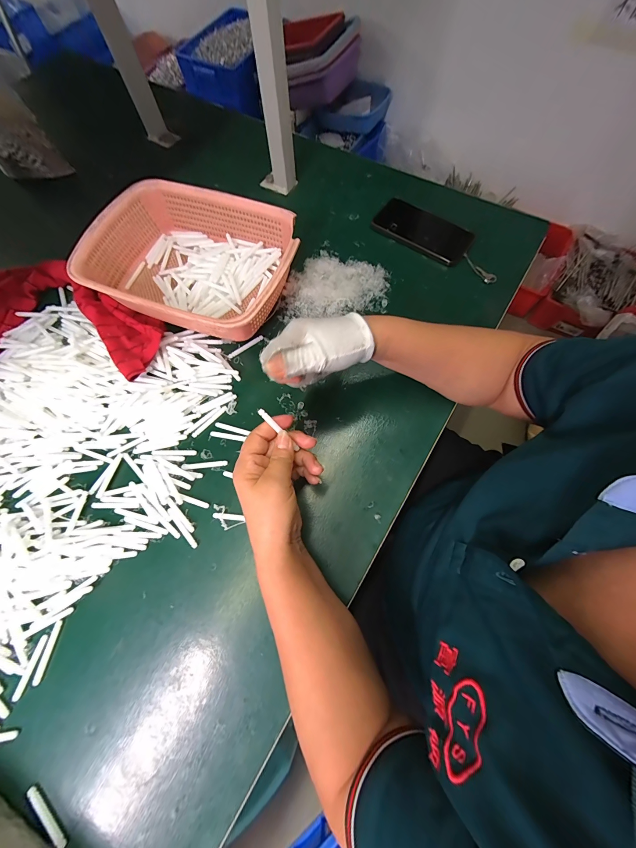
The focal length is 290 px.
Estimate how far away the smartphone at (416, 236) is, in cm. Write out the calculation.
Edges: (379, 210), (466, 252)
Actual size parallel to the image plane ~ 16.2 cm
Size in pixels = sqrt((466 - 379)**2 + (252 - 210)**2) = 97 px
Distance from the camera = focal length * actual size / size in pixels = 290 * 16.2 / 97 = 48.4 cm
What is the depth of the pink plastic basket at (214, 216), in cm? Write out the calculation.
Edges: (83, 233), (283, 290)
Actual size parallel to the image plane ~ 31.2 cm
Size in pixels = sqrt((283 - 83)**2 + (290 - 233)**2) = 208 px
Distance from the camera = focal length * actual size / size in pixels = 290 * 31.2 / 208 = 43.5 cm
